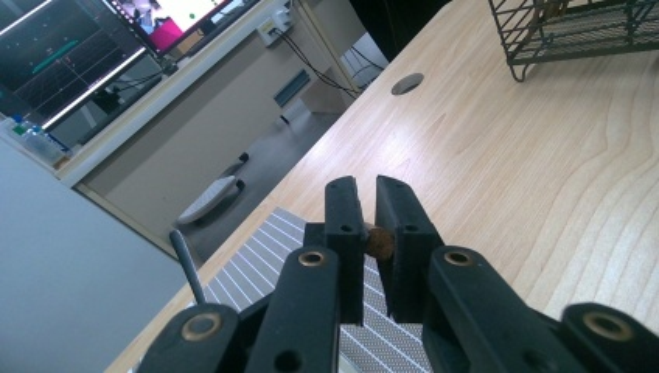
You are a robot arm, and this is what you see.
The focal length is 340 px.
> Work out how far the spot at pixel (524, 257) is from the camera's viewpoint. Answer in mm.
218
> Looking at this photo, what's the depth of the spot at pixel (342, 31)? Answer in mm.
1675
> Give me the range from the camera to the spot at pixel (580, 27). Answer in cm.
33.9
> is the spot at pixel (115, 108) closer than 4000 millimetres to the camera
Yes.
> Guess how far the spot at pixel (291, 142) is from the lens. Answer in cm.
210.4
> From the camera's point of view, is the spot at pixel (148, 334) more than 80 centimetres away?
No.
